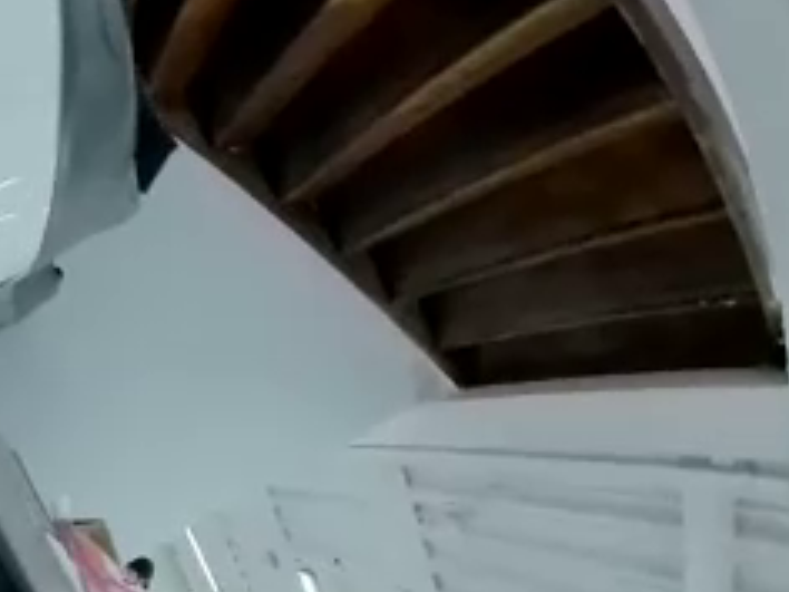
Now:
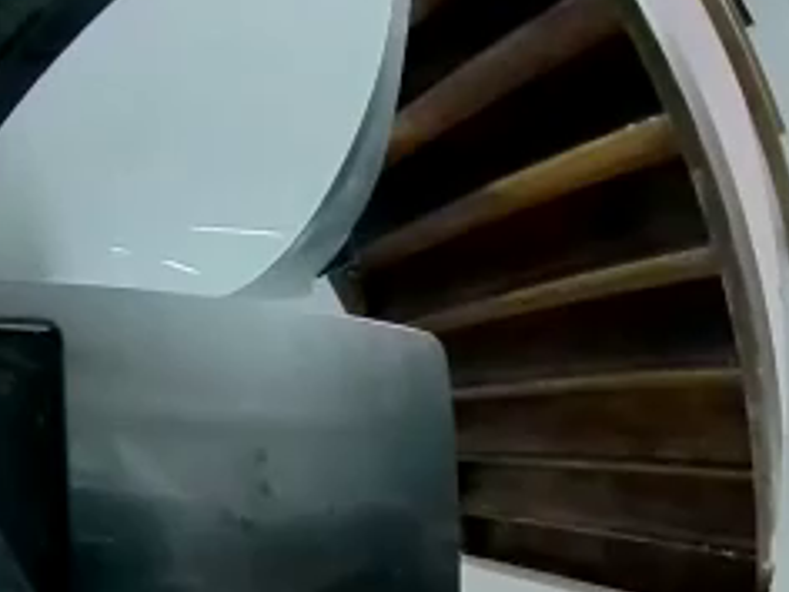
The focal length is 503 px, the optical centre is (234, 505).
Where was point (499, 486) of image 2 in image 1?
[471, 308]
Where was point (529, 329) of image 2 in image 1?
[437, 135]
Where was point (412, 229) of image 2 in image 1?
[273, 77]
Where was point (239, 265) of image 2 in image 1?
[27, 222]
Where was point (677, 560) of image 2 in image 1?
[678, 324]
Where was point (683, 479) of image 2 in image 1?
[656, 239]
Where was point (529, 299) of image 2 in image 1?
[424, 103]
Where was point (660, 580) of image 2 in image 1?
[665, 350]
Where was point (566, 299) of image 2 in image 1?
[463, 89]
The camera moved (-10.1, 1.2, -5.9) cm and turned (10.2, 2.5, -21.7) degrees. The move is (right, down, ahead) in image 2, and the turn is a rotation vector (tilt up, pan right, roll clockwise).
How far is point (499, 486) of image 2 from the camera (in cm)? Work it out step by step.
In image 1: (471, 308)
Lens distortion: too large to triangulate
Estimated depth ≈ 177.9 cm
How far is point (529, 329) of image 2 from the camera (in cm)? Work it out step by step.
In image 1: (437, 135)
Lens distortion: too large to triangulate
Estimated depth ≈ 129.9 cm
